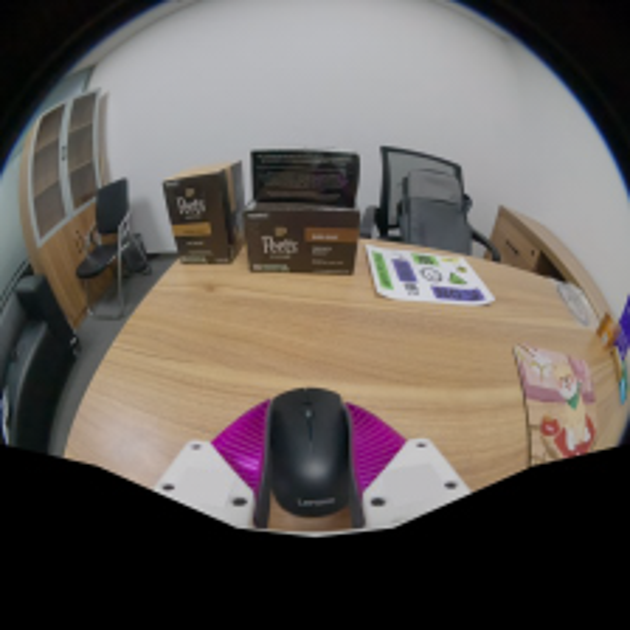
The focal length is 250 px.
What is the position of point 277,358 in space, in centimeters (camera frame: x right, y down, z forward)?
(-3.8, 4.4, 23.9)

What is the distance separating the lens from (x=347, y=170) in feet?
0.827

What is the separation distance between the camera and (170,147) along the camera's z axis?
3.762ft

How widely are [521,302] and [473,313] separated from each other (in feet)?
0.494

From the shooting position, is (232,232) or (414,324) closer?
(414,324)

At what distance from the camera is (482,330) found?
273 millimetres

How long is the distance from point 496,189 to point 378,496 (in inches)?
72.58

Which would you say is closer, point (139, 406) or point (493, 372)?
point (139, 406)

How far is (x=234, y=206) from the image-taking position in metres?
0.328

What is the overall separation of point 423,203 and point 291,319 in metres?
0.861

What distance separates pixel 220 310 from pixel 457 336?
0.955 feet

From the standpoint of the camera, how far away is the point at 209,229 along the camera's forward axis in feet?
1.030

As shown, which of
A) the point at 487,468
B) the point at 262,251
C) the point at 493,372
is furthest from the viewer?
the point at 262,251

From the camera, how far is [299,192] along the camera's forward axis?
0.906 feet

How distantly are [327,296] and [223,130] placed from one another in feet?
4.835

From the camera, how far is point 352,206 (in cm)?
28.4

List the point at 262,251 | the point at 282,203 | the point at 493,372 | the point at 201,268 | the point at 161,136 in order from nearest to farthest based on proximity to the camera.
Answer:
the point at 493,372, the point at 282,203, the point at 262,251, the point at 201,268, the point at 161,136

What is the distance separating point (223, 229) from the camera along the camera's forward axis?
0.316 metres

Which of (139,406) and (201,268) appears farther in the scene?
(201,268)

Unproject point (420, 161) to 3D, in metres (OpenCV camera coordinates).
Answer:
(0.481, -0.696, 0.892)

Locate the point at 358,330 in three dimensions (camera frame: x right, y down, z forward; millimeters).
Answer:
(48, 19, 269)

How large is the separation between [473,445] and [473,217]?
1.673 meters

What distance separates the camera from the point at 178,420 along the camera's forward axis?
18.1 centimetres
